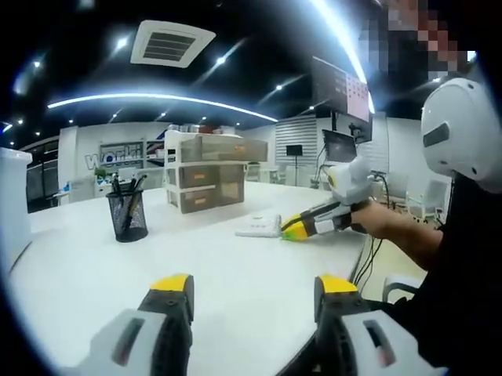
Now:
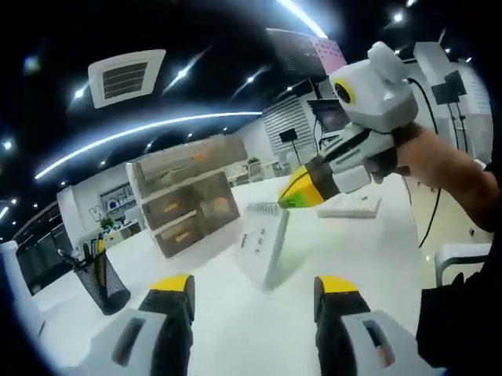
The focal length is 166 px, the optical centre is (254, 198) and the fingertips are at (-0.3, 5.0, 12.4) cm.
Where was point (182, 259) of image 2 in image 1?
[195, 218]
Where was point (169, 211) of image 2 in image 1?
[197, 179]
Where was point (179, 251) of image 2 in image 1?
[194, 211]
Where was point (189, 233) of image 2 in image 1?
[205, 200]
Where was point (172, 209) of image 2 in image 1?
[199, 178]
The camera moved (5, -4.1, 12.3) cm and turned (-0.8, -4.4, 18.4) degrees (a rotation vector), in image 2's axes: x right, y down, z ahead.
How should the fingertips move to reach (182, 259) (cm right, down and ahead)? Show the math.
Match in image 1: (195, 218)
Lens distortion: too large to triangulate
Depth by eye ≈ 30.6 cm
Right of the camera ≈ -15.0 cm
Down from the camera ≈ 12.7 cm
Offset = (right, down, depth) - fingertips = (-15.0, 12.7, 30.6) - (-0.3, 5.0, 12.4) = (-14.7, 7.7, 18.2) cm
Is that point where the fingertips would close? no
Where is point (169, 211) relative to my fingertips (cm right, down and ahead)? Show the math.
Match in image 1: (197, 179)
Lens distortion: too large to triangulate
Depth by eye ≈ 32.1 cm
Right of the camera ≈ -18.3 cm
Down from the camera ≈ 2.8 cm
Offset = (right, down, depth) - fingertips = (-18.3, 2.8, 32.1) - (-0.3, 5.0, 12.4) = (-18.0, -2.2, 19.7) cm
Is that point where the fingertips would close? no
